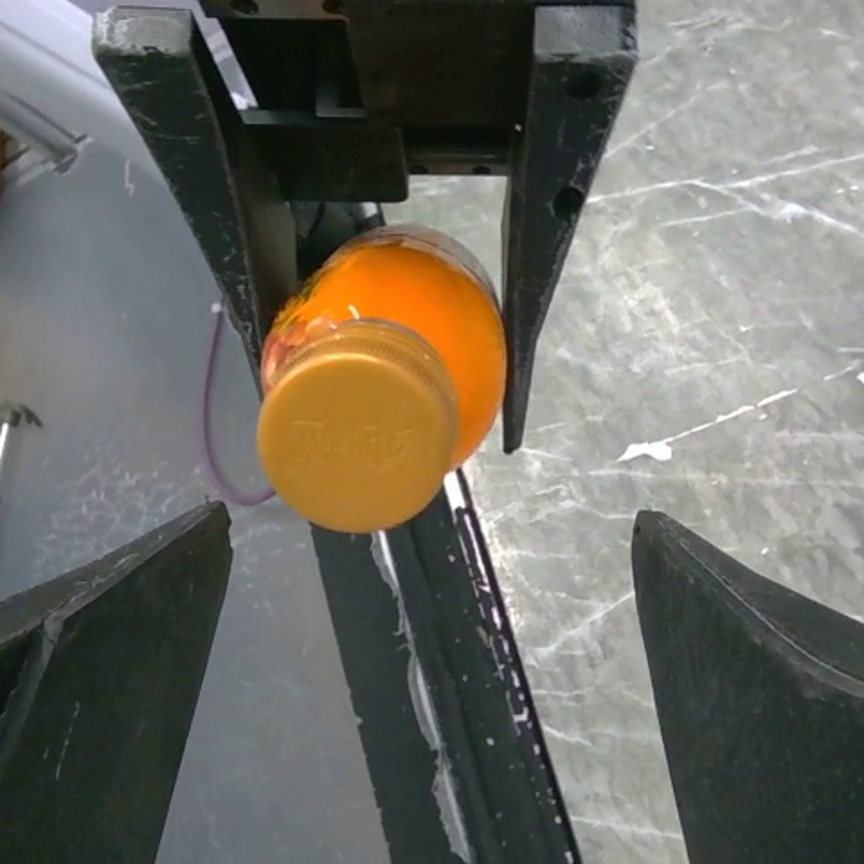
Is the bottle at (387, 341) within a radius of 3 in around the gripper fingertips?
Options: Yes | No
Yes
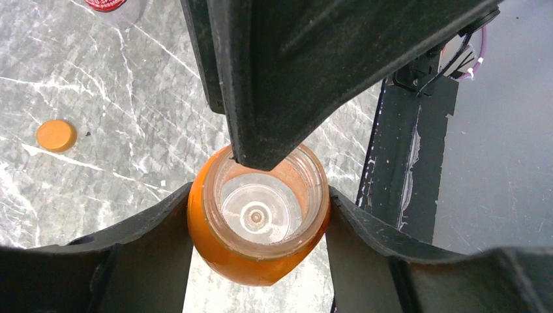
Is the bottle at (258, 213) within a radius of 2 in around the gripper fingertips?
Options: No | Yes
Yes
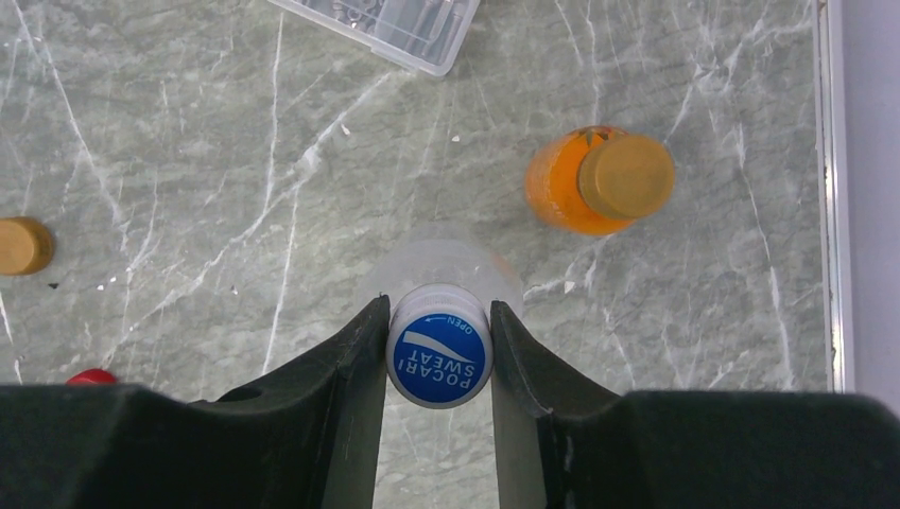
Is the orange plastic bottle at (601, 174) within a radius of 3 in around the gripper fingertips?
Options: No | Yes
No
